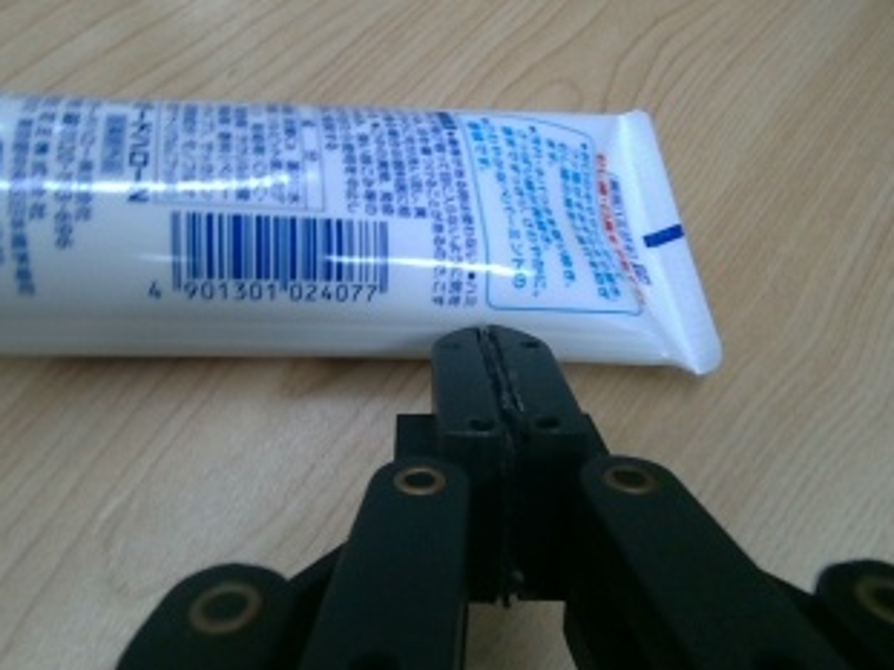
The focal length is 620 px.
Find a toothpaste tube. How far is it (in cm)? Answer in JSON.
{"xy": [41, 222], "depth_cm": 9.1}
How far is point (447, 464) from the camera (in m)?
0.07
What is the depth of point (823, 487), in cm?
11.8
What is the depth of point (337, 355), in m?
0.11
